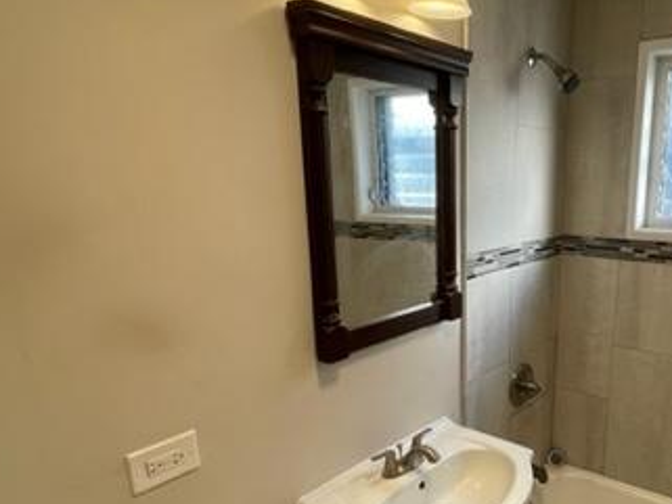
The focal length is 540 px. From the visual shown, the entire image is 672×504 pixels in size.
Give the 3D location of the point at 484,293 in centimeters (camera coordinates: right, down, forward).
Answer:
(53, 15, 182)

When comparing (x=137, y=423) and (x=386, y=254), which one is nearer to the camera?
(x=137, y=423)

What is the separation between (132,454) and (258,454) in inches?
11.0

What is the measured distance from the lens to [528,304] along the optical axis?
6.75ft

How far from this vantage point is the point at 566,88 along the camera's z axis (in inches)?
77.7

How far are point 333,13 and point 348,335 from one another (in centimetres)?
73

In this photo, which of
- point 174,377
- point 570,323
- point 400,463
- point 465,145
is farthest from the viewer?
point 570,323

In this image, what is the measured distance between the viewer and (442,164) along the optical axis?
159 cm

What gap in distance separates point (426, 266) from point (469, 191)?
313mm

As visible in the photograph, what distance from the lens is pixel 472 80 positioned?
66.4 inches

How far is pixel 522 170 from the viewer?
1935mm

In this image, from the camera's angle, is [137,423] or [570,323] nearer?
[137,423]

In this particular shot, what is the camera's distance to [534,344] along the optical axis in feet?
6.97

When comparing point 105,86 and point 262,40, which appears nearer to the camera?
point 105,86

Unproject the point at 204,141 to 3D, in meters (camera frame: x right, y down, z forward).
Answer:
(-0.23, -0.20, 1.14)

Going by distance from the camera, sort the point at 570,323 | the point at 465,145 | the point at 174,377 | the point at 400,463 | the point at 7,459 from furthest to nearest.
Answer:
the point at 570,323 > the point at 465,145 > the point at 400,463 > the point at 174,377 > the point at 7,459

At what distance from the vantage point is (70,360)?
1.00 m

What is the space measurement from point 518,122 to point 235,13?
1097mm

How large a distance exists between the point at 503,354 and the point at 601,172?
861mm

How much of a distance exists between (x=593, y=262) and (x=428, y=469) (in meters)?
1.20

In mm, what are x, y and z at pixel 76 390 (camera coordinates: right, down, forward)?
(-411, 239, 1010)

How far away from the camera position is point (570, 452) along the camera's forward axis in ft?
7.43

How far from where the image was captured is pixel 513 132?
6.14 ft
